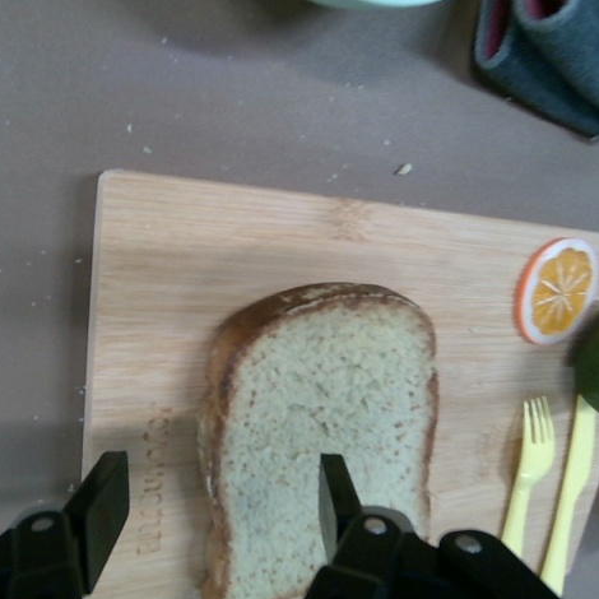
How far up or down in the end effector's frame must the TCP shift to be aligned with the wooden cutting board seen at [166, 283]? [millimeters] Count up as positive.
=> 62
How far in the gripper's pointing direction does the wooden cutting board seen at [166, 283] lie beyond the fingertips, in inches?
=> 1.1
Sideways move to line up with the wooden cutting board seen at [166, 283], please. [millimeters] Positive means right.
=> -23
